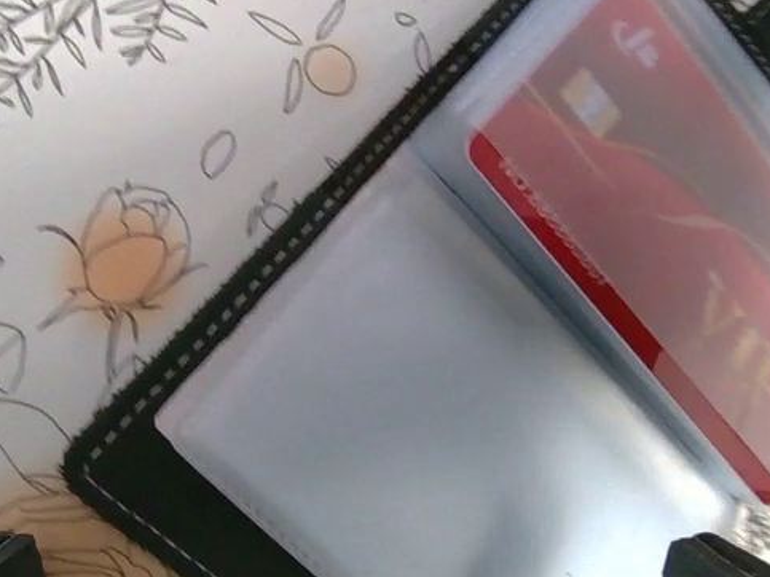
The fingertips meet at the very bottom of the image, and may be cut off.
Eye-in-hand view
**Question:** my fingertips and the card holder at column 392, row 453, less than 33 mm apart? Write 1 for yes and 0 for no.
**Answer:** 1

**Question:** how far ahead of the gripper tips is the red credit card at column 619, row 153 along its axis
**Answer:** About 1.9 in along the axis.

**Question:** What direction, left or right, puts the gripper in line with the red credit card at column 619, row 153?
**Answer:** Right, no doubt.

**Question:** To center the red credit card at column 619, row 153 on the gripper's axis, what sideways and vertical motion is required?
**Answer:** Go 1.8 in to the right and 1.9 in up.

